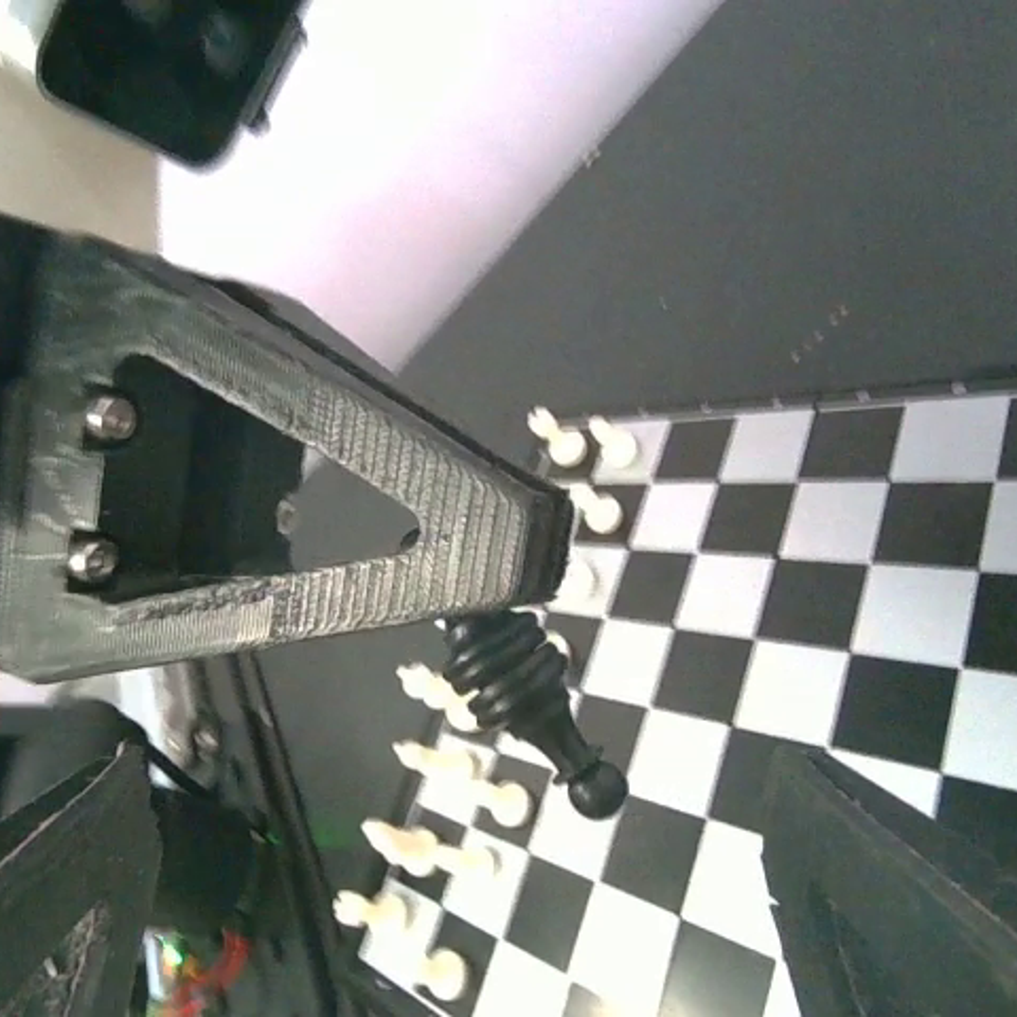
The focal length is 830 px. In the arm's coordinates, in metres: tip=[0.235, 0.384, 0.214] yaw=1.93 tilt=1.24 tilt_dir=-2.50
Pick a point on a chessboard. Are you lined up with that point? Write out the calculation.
Chessboard: at (873, 581)
Spot straight below the gripper: (931, 1008)
Gap right in the picture ~ 0.023 m (measured in the arm's xy plane; from this camera angle, the point appears left of the landing spot)
Gap up in the picture ~ 0.119 m
Picture right, in the arm's axes = (cos(yaw), sin(yaw)) = (cos(1.93), sin(1.93)) = (-0.352, 0.936)
Picture up, in the arm's axes = (-sin(yaw), cos(yaw)) = (-0.936, -0.352)
Move = gap right * picture right + gap up * picture up = 0.023 * (-0.352, 0.936) + 0.119 * (-0.936, -0.352) = (-0.119, -0.020) m
Target = tip + move = (0.235, 0.384) + (-0.119, -0.020) = (0.116, 0.364) m
Length of the move = sqrt((-0.119)**2 + (-0.020)**2) = 0.121 m
Lined up (within 0.02 m)? 0.121 >= 0.02, so no
